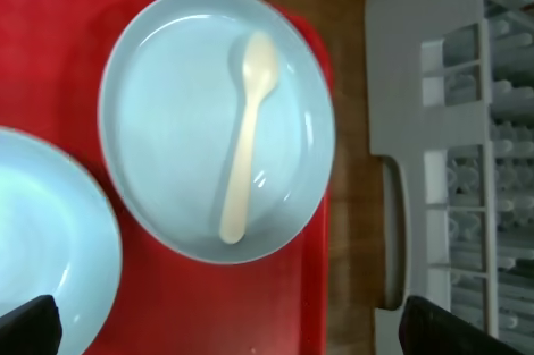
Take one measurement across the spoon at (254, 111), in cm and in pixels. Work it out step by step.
Physical span ≈ 15.7 cm
Opposite edges: (236, 242), (265, 33)
Apparent span = √((265 - 236)² + (242 - 33)²) = 211 px
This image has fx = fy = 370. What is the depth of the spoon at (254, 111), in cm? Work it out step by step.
Distance = focal length × physical span / apparent span = 370 × 15.7 / 211 = 27.5 cm
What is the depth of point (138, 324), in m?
0.232
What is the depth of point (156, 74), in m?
0.235
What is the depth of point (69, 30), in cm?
21.2
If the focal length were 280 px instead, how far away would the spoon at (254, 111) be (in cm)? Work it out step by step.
Distance = focal length × physical span / apparent span = 280 × 15.7 / 211 = 20.8 cm
